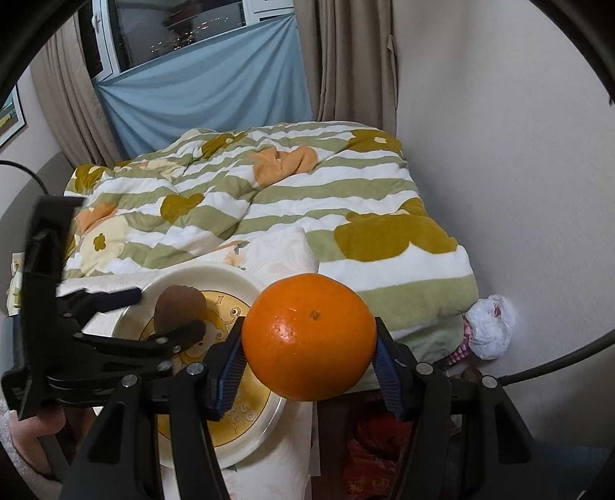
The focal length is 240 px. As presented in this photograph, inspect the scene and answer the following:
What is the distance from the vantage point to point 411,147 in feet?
2.897

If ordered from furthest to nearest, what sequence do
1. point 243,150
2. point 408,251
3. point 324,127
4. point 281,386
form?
point 324,127
point 243,150
point 408,251
point 281,386

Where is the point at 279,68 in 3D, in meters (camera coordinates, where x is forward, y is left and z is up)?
(0.953, 0.158, 1.059)

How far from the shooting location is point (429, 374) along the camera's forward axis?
0.224ft

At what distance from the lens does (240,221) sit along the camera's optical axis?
0.604 m

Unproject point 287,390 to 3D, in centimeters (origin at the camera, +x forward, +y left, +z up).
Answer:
(8.6, 0.9, -5.2)

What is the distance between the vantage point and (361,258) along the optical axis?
0.392 metres

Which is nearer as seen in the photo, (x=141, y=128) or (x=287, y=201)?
(x=287, y=201)

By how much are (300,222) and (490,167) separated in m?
0.513

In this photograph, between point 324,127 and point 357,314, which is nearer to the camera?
point 357,314

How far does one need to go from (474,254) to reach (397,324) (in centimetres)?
43.2

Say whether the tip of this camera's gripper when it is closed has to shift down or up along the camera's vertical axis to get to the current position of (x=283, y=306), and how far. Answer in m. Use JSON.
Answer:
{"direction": "up", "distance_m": 0.019}

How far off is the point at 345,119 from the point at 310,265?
45.32 inches

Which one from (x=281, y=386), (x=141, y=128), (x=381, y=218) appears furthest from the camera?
(x=141, y=128)

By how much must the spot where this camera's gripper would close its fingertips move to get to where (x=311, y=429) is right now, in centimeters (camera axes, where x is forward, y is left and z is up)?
(2.0, -0.1, -9.1)

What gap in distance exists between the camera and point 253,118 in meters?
1.178

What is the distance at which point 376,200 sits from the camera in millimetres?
587

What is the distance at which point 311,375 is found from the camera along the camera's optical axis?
83mm

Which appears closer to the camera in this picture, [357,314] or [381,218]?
[357,314]

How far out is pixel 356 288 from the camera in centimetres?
37.5

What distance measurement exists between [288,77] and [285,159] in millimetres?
737

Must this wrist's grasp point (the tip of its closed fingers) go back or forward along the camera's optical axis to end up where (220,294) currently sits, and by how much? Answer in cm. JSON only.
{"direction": "forward", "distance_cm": 10.5}

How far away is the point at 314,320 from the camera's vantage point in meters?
0.088

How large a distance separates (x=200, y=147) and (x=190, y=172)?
0.160m

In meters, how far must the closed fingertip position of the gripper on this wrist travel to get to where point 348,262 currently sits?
0.279

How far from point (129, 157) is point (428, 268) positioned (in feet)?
6.060

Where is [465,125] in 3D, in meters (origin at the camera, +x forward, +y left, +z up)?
(0.479, -0.453, 0.397)
